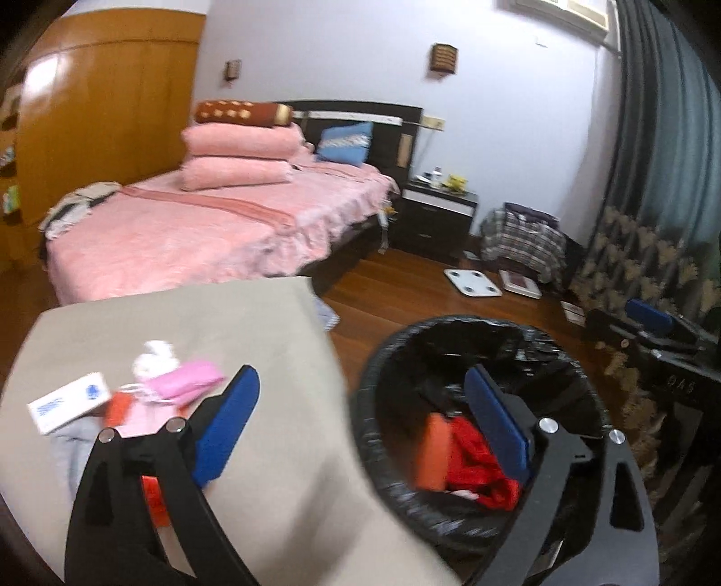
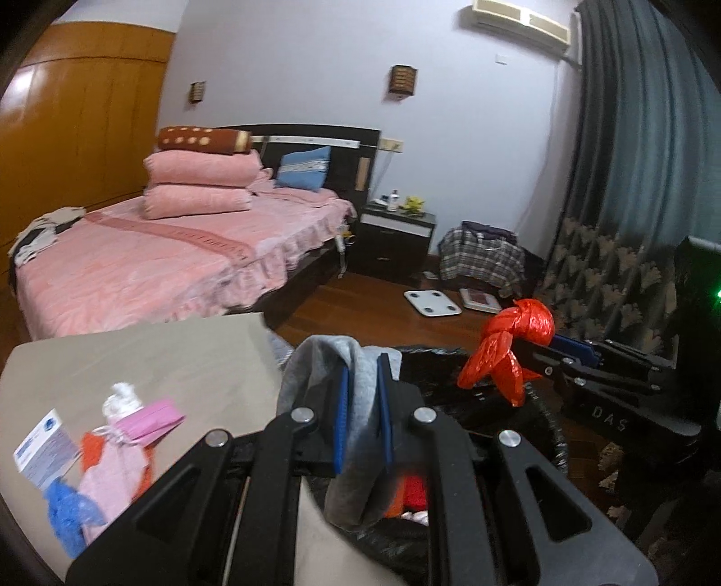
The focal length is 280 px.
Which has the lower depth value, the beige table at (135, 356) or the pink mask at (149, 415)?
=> the pink mask
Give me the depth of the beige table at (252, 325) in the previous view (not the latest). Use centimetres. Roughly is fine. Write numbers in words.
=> thirty-six centimetres
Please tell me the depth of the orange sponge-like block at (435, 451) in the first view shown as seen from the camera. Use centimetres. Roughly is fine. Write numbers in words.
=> thirty-three centimetres
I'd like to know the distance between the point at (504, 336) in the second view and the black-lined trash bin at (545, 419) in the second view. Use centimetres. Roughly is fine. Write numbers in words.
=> twenty-six centimetres
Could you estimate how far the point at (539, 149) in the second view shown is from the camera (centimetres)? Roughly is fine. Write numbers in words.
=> one hundred fifty-eight centimetres
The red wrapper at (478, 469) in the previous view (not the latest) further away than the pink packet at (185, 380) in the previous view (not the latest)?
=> yep
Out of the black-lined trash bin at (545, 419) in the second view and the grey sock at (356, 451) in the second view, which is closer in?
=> the grey sock
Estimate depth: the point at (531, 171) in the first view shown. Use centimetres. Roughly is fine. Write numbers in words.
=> one hundred sixty centimetres
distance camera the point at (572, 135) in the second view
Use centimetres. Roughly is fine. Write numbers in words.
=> one hundred forty-three centimetres
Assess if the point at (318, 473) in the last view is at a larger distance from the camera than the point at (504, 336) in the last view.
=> nope
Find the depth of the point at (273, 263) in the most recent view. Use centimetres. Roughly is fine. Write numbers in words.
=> one hundred eight centimetres
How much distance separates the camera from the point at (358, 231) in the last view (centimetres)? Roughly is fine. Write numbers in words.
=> one hundred eighty-three centimetres
